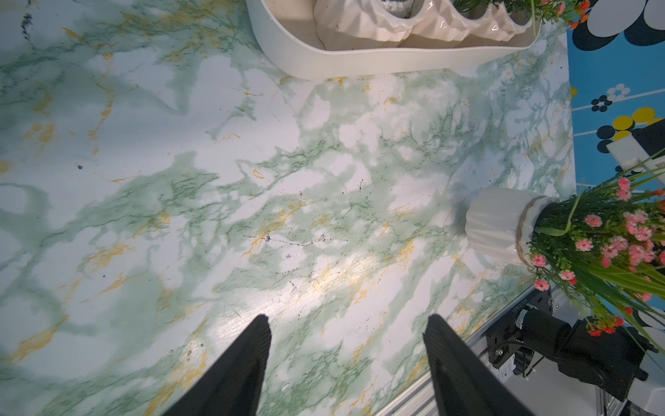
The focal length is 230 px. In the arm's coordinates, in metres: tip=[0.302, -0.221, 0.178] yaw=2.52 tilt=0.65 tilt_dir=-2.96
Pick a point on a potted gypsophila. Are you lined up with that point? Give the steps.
Potted gypsophila: pixel (590, 241)
Spot straight below the gripper: (269, 245)
Gap right in the image ≈ 0.261 m
Gap up in the image ≈ 0.007 m
Image right, in the arm's axes = (cos(yaw), sin(yaw)) = (cos(2.52), sin(2.52)) = (-0.813, 0.582)
Image up, in the arm's axes = (-sin(yaw), cos(yaw)) = (-0.582, -0.813)
Move = gap right · image right + gap up · image up = 0.261 · (-0.813, 0.582) + 0.007 · (-0.582, -0.813) = (-0.216, 0.146) m
New position = tip + move = (0.302, -0.221) + (-0.216, 0.146) = (0.086, -0.075) m
Length of the move = √((-0.216)² + 0.146²) = 0.261 m
Lined up (within 0.02 m)? 0.261 ≥ 0.02, so no
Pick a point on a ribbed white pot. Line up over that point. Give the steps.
Ribbed white pot: pixel (504, 211)
Spot straight below the gripper: (269, 245)
Gap right in the image ≈ 0.281 m
Gap up in the image ≈ 0.027 m
Image right, in the arm's axes = (cos(yaw), sin(yaw)) = (cos(2.52), sin(2.52)) = (-0.813, 0.582)
Image up, in the arm's axes = (-sin(yaw), cos(yaw)) = (-0.582, -0.813)
Move = gap right · image right + gap up · image up = 0.281 · (-0.813, 0.582) + 0.027 · (-0.582, -0.813) = (-0.244, 0.142) m
New position = tip + move = (0.302, -0.221) + (-0.244, 0.142) = (0.058, -0.079) m
Length of the move = √((-0.244)² + 0.142²) = 0.282 m
Lined up before moving (within 0.02 m)? 0.282 ≥ 0.02, so no
